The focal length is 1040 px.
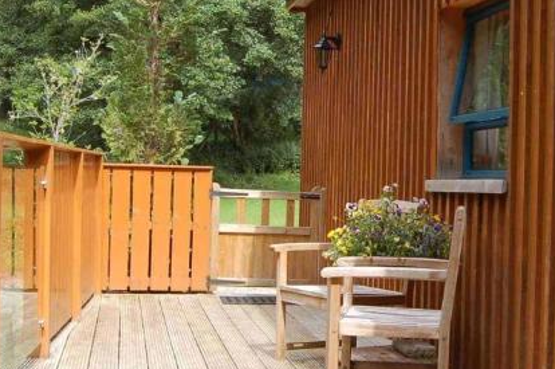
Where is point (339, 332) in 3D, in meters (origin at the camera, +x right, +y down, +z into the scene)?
(0.26, 0.61, 4.29)

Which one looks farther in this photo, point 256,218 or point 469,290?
point 256,218

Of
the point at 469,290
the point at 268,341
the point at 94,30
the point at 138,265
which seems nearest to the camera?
the point at 469,290

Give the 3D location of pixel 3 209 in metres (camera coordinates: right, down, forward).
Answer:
(-1.03, 0.10, 4.01)

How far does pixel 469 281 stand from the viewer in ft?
16.1

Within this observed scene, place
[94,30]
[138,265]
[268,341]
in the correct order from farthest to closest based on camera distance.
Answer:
1. [94,30]
2. [138,265]
3. [268,341]

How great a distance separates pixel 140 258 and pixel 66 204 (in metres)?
2.81

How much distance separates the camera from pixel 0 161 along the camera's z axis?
3936 millimetres

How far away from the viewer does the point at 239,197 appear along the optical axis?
938 cm

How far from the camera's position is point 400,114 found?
20.3 ft

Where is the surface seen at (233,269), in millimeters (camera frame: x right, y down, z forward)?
(-369, 729, 9056)

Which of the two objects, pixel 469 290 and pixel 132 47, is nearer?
pixel 469 290

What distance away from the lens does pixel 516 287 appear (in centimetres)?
428

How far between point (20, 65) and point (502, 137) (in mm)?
18303

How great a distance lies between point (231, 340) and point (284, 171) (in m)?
17.5

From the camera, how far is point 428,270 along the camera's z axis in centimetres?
438

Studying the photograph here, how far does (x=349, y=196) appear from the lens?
7581mm

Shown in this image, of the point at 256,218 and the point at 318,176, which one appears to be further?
the point at 256,218

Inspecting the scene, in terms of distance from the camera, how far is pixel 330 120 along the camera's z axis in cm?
842

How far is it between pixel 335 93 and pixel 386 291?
319 cm

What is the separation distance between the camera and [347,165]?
7.67 m

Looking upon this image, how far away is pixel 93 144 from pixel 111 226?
1371cm

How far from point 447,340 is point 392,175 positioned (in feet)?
7.58
